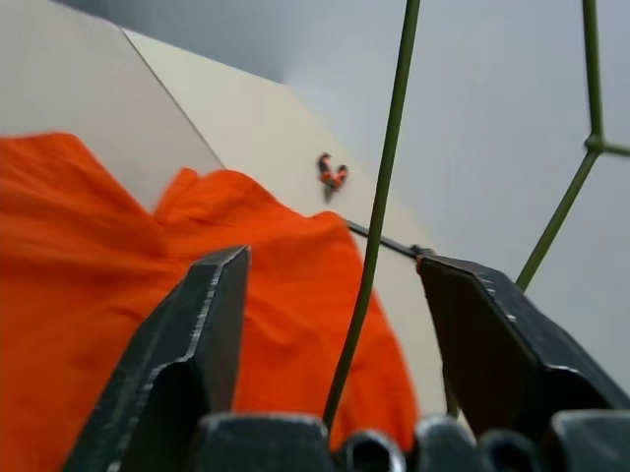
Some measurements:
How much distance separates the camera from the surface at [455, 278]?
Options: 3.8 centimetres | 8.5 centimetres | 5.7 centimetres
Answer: 8.5 centimetres
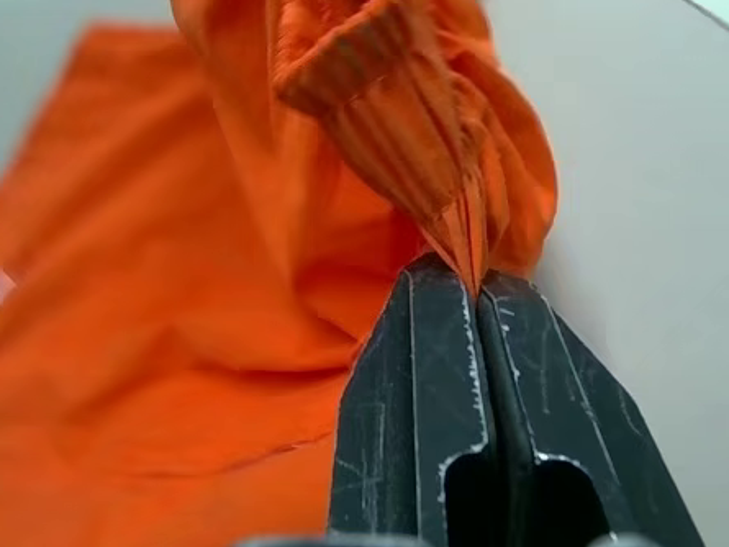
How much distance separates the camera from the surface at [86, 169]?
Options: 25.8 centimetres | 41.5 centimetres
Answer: 25.8 centimetres
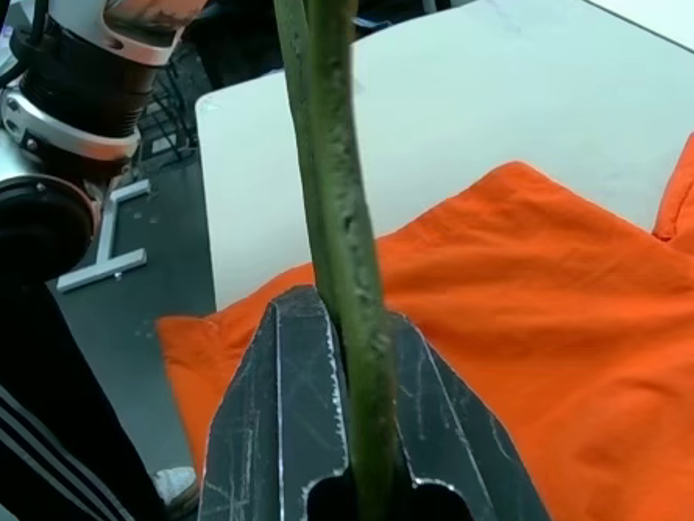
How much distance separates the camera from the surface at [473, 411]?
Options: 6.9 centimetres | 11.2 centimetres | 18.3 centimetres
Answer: 6.9 centimetres
